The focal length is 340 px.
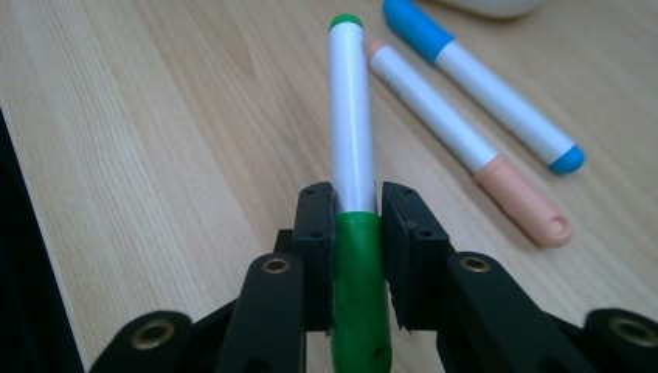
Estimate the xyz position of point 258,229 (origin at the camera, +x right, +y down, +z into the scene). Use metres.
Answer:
(-0.032, 0.020, 0.156)

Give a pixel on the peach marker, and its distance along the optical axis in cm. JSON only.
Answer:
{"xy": [467, 143], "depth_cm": 15.9}

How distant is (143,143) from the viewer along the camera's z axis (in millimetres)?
170

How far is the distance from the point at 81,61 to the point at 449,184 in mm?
210

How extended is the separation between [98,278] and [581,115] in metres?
0.26

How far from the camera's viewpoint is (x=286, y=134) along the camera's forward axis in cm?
17.5

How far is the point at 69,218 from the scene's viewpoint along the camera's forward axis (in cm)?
15.4

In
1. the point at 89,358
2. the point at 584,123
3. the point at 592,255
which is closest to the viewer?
the point at 89,358

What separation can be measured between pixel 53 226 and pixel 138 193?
39mm

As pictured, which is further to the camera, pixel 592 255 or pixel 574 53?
pixel 574 53

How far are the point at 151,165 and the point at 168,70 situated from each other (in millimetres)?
58

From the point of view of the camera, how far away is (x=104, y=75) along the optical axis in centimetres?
18.3

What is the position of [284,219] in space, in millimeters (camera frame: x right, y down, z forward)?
(-20, 16, 159)

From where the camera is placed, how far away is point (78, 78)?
18.2cm

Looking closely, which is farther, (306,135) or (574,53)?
(574,53)

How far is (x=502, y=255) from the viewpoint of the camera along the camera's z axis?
0.16m

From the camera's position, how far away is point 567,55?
0.20 metres

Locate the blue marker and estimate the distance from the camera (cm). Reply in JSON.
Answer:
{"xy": [484, 81], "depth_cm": 17.3}

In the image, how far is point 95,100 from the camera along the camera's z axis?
0.583 ft
